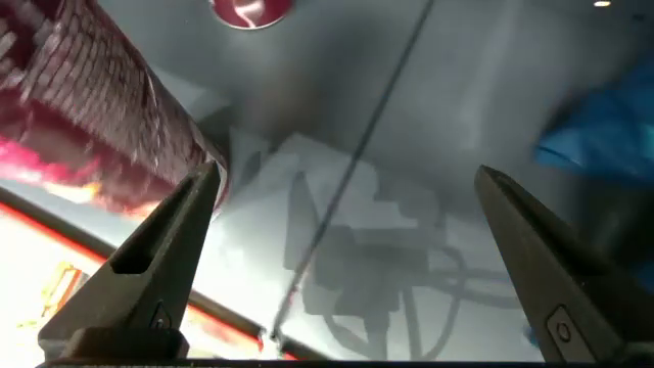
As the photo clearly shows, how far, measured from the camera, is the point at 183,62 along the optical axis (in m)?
0.267

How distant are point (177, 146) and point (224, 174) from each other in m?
0.067

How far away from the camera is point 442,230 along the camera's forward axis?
22.5cm

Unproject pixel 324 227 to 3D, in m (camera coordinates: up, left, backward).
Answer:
(-0.031, -0.001, -0.229)

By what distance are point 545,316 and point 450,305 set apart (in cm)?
13.5

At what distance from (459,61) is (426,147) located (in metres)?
0.081

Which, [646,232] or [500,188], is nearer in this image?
[500,188]

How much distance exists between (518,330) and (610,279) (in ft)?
0.514

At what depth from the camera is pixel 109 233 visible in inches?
8.86

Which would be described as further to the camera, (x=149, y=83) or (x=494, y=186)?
(x=149, y=83)

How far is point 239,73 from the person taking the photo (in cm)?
26.6

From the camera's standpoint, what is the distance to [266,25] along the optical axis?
277 millimetres

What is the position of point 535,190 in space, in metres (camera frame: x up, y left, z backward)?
(-0.006, -0.150, -0.231)

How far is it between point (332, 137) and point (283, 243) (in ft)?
0.280

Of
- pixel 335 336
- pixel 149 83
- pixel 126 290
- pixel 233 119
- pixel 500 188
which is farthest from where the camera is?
pixel 233 119

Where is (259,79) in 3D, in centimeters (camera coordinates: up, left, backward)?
(8.2, 5.0, -26.5)

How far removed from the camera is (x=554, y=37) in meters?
0.267

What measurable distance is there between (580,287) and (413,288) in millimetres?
148

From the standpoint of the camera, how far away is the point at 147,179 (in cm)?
15.9

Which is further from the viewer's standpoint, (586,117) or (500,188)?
(586,117)

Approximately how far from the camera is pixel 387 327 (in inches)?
8.16

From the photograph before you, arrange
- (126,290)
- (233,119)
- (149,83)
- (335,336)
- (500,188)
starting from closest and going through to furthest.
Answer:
(126,290)
(500,188)
(149,83)
(335,336)
(233,119)

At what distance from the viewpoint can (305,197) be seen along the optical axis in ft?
0.772
